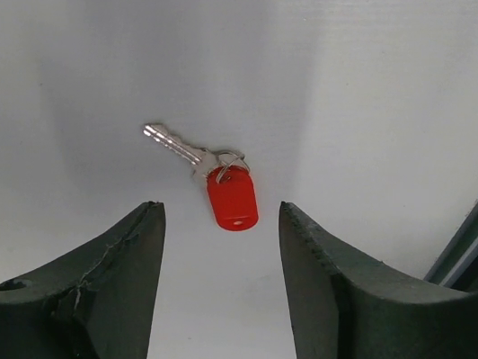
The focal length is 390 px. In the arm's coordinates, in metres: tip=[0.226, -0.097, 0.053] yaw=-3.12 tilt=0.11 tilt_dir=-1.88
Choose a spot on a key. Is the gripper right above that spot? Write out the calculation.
Key: at (221, 169)
Spot straight below the gripper: (219, 146)
Error right in the picture ~ 0.001 m
Error up in the picture ~ -0.011 m
Picture right, in the arm's axes = (cos(yaw), sin(yaw)) = (cos(-3.12), sin(-3.12)) = (-1.000, -0.022)
Picture up, in the arm's axes = (-sin(yaw), cos(yaw)) = (0.022, -1.000)
Move = error right * picture right + error up * picture up = 0.001 * (-1.000, -0.022) + (-0.011) * (0.022, -1.000) = (-0.001, 0.011) m
Goal = tip + move = (0.226, -0.097) + (-0.001, 0.011) = (0.225, -0.086) m
Distance to move = sqrt((-0.001)**2 + 0.011**2) = 0.011 m
Lined up (within 0.02 m)? 0.011 < 0.02, so yes
